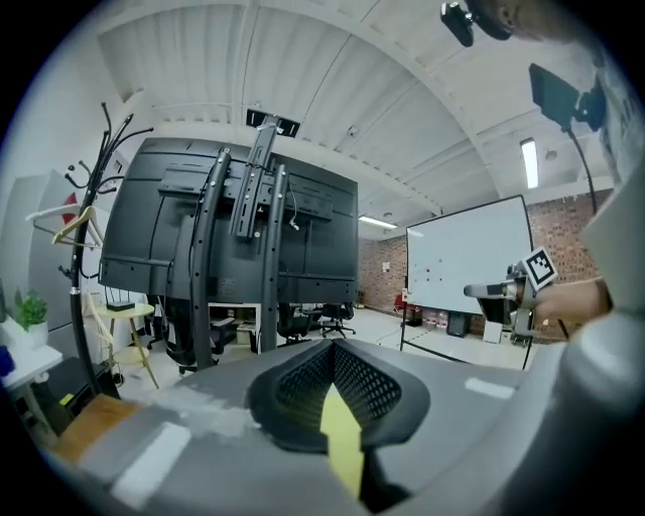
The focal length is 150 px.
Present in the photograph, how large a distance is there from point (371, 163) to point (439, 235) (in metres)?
1.591

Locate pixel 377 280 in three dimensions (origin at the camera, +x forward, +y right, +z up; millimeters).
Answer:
(4705, 1697, -657)

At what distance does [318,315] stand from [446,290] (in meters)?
2.072

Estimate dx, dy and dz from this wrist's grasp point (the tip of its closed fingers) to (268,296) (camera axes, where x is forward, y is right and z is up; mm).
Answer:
(321, -174, -56)

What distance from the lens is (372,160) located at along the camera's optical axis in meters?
2.044

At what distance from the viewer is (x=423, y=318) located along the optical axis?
292.4 cm

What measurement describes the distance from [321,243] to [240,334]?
85.26 inches

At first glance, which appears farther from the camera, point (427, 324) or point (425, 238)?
point (427, 324)

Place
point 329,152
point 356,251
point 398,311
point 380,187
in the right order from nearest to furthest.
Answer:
1. point 356,251
2. point 329,152
3. point 380,187
4. point 398,311

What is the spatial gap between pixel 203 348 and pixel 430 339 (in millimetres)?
3216

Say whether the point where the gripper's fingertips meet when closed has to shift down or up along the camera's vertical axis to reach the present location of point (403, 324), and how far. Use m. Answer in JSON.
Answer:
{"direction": "down", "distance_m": 0.684}

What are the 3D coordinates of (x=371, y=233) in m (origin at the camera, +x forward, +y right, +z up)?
(4.495, 1.432, 0.821)

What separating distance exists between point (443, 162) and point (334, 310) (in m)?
3.001

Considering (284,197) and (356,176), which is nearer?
(284,197)

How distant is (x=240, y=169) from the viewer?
0.461 metres

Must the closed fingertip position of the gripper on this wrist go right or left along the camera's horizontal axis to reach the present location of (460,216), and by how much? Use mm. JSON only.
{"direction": "right", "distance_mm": 1202}

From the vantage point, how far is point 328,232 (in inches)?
27.28

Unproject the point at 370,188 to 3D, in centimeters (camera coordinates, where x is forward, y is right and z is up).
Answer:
(274.0, 89.4, 138.8)

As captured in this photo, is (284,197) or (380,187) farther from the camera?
(380,187)

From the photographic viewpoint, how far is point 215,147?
50.6cm

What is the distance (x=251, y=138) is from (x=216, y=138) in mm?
519

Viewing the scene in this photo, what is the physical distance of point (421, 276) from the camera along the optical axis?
55.27 inches

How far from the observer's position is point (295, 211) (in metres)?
0.542

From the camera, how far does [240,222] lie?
0.450 m

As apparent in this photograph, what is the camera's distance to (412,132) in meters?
1.405

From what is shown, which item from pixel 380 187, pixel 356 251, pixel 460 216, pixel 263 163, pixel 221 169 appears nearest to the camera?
pixel 221 169

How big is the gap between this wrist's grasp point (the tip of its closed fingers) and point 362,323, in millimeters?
3686
